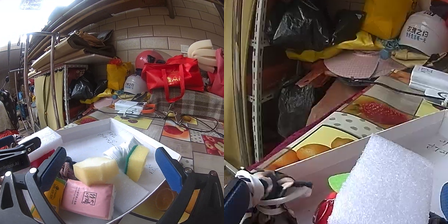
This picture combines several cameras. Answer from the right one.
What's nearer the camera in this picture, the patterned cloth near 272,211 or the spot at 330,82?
The patterned cloth near 272,211 is nearer the lens.
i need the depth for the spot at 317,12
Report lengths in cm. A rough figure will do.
The camera is 84 centimetres from the spot at 317,12.
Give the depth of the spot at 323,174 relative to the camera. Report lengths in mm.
The camera is 195 millimetres from the spot at 323,174.
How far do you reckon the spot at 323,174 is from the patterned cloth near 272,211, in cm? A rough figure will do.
About 8 centimetres, straight-line.
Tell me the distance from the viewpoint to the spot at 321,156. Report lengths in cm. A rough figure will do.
Roughly 19 centimetres from the viewpoint.
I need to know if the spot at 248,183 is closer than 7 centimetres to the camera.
no
